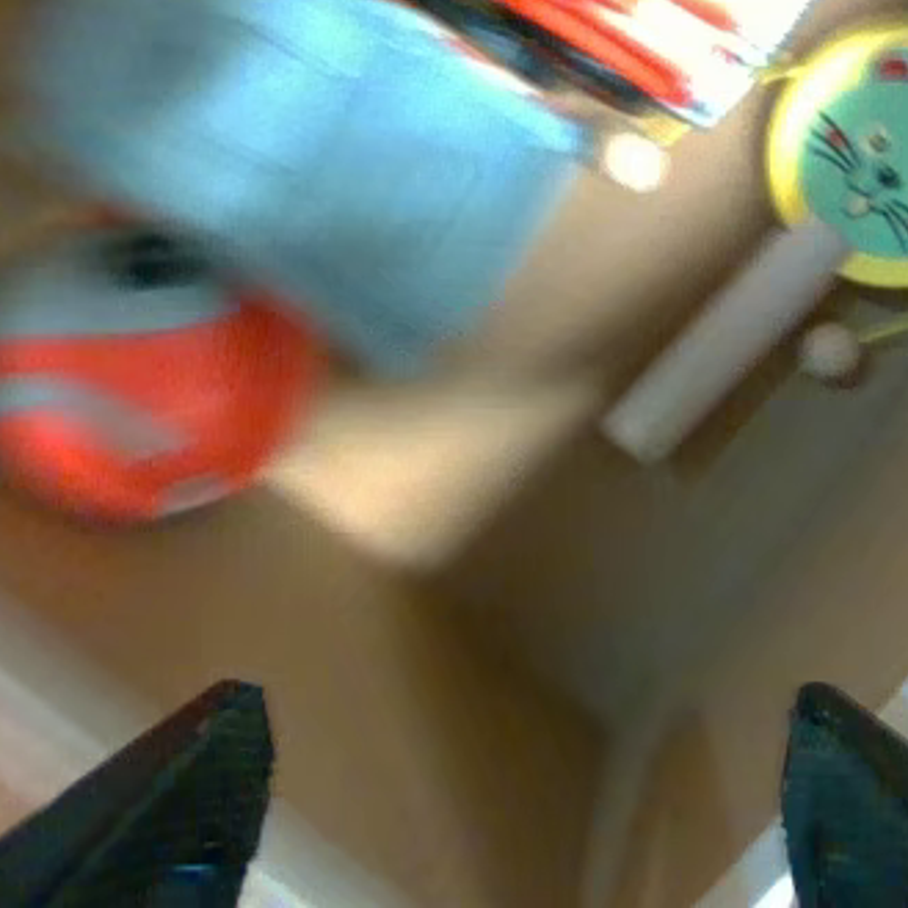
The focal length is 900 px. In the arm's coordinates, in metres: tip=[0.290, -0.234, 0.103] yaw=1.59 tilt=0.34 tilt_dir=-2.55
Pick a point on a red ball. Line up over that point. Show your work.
Red ball: at (109, 351)
Going straight down, the gripper lands at: (600, 477)
Error right in the picture: about -0.082 m
Error up in the picture: about 0.032 m
Picture right, in the arm's axes = (cos(yaw), sin(yaw)) = (cos(1.59), sin(1.59)) = (-0.019, 1.000)
Picture up, in the arm's axes = (-sin(yaw), cos(yaw)) = (-1.000, -0.019)
Move = error right * picture right + error up * picture up = -0.082 * (-0.019, 1.000) + 0.032 * (-1.000, -0.019) = (-0.030, -0.083) m
New position = tip + move = (0.290, -0.234) + (-0.030, -0.083) = (0.260, -0.317) m
Distance to move = sqrt((-0.030)^2 + (-0.083)^2) = 0.088 m
Lined up already (within 0.02 m)? 0.088 >= 0.02, so no
